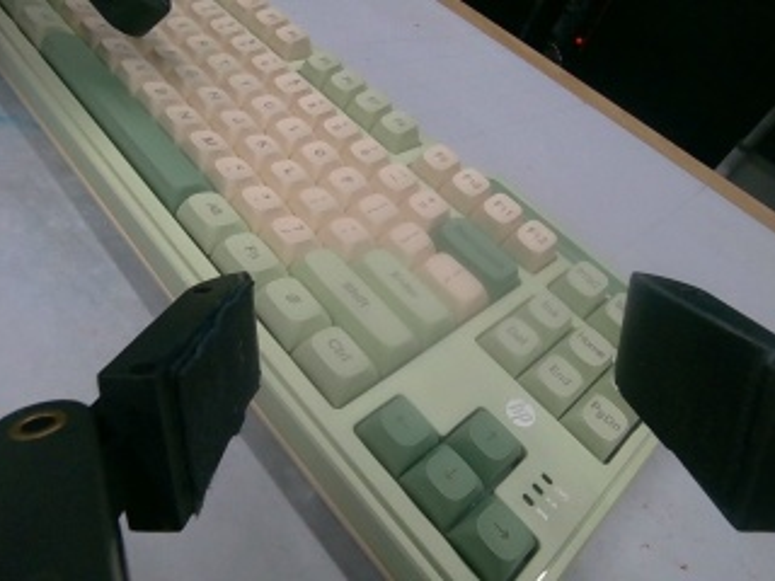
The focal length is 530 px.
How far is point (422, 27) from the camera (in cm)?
44.8
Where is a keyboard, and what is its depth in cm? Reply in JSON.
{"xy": [463, 434], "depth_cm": 15.5}
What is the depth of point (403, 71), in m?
0.377
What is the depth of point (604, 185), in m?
0.353
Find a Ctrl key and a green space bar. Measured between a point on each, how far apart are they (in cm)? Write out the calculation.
Ctrl key: pixel (330, 357), depth ≈ 15.7 cm
Green space bar: pixel (173, 177), depth ≈ 19.0 cm
Difference in the image plane ≈ 8.6 cm
Depth difference = 19.0 - 15.7 = 3.3 cm
Distance = sqrt(difference in the image plane^2 + depth difference^2) = sqrt(8.6^2 + 3.3^2) = 9.2 cm
